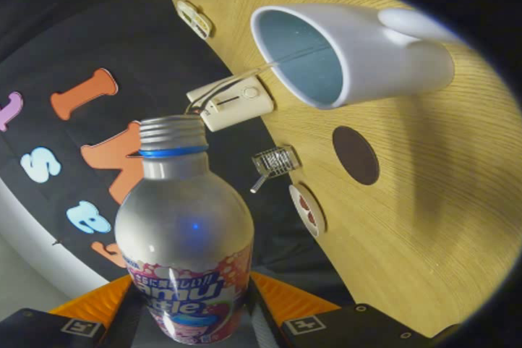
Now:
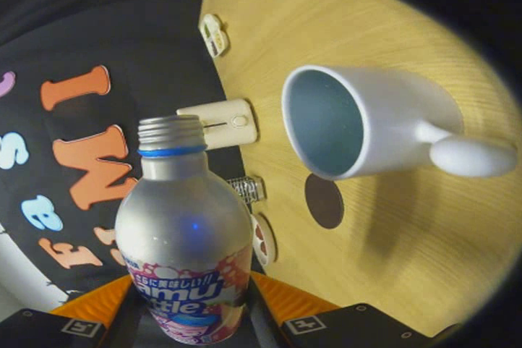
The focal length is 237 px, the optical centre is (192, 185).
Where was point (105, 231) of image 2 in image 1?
hidden
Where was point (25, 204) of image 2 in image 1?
[70, 212]
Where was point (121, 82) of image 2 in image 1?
[126, 80]
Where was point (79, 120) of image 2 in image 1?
[99, 123]
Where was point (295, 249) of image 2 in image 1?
[342, 214]
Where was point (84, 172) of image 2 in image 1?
[118, 171]
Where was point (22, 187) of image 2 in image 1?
[62, 196]
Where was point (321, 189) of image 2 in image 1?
[349, 144]
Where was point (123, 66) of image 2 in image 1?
[122, 65]
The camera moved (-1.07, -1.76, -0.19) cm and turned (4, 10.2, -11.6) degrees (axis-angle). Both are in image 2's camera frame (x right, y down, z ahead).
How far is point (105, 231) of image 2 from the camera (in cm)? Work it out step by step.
Same point in image 1: hidden, so can't triangulate
Depth by eye ≈ 91.2 cm
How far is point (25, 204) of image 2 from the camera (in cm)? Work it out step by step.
Same point in image 1: (70, 212)
Lens distortion: too large to triangulate
Depth by eye ≈ 88.0 cm
